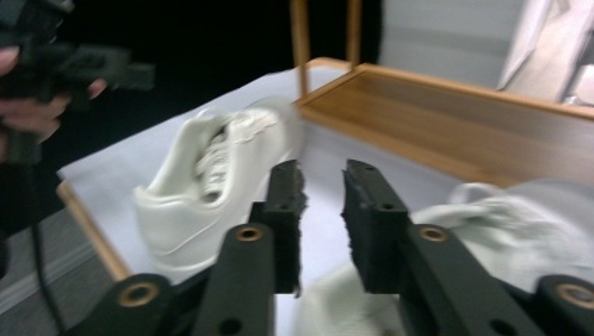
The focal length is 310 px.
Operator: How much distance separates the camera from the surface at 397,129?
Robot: Approx. 42 cm.
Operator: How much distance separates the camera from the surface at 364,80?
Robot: Approx. 56 cm.
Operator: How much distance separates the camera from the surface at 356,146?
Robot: Approx. 41 cm.
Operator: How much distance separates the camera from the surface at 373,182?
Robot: Approx. 9 cm.
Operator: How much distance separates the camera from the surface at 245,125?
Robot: Approx. 30 cm.
